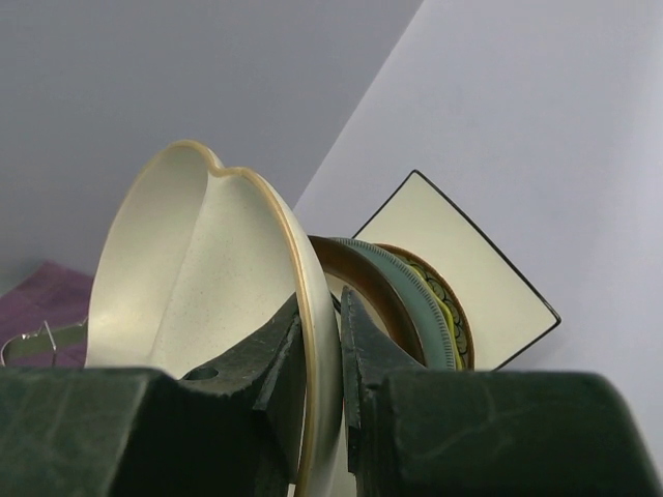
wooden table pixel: not in this picture
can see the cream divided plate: true
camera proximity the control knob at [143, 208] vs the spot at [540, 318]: no control knob in view
